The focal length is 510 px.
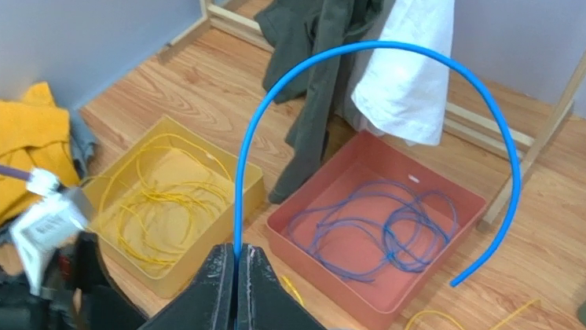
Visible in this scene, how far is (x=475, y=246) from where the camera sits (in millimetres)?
659

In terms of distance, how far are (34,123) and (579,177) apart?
0.765m

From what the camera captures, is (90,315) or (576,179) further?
(576,179)

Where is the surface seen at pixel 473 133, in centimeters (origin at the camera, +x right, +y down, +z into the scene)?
(25.2, -4.4, 75.6)

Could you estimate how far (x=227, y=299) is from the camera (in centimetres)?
9.8

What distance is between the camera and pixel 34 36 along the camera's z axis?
76.5cm

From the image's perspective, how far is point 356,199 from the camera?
70.2cm

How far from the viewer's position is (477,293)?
618 millimetres

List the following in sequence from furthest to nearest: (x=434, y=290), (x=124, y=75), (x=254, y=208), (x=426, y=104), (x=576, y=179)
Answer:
(x=124, y=75) → (x=576, y=179) → (x=254, y=208) → (x=434, y=290) → (x=426, y=104)

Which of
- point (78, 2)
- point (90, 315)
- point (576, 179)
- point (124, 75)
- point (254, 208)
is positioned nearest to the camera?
point (90, 315)

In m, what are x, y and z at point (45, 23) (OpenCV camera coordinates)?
(-0.391, -0.225, 0.773)

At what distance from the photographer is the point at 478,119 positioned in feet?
2.447

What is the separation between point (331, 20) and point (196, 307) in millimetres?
437

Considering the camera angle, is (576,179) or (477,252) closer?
(477,252)

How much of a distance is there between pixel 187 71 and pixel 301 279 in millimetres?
446

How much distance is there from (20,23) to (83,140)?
0.675 ft

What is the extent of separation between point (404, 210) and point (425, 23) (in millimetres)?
305

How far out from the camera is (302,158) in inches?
23.80

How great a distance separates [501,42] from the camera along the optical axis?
80.5 centimetres

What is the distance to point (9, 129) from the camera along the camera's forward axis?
27.69 inches

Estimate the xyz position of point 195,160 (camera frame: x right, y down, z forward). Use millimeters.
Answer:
(-145, -6, 744)

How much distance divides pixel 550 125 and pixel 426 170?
159 mm
